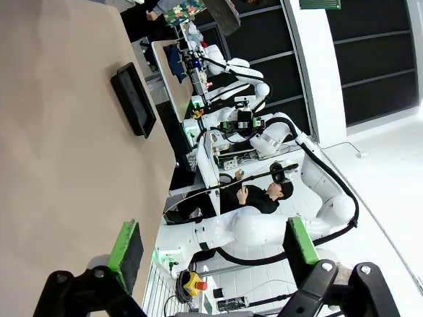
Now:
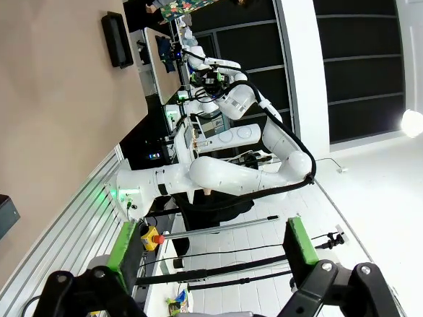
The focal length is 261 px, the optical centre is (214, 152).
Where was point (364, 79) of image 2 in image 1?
[376, 58]
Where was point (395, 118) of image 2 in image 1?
[410, 95]
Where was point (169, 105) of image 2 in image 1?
[186, 121]
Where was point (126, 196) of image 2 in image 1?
[167, 256]
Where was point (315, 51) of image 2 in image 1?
[324, 35]
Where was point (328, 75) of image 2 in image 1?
[340, 57]
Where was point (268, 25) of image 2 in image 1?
[274, 12]
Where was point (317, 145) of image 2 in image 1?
[334, 130]
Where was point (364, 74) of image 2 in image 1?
[375, 53]
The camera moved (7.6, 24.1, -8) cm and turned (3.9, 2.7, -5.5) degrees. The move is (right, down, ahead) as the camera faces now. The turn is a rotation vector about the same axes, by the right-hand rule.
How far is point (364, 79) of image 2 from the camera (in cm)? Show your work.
Match in image 1: (376, 58)
Lens distortion: too large to triangulate
Depth by eye: about 462.6 cm
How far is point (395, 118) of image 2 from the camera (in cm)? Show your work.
Match in image 1: (410, 95)
Lens distortion: too large to triangulate
Depth by eye: about 495.1 cm
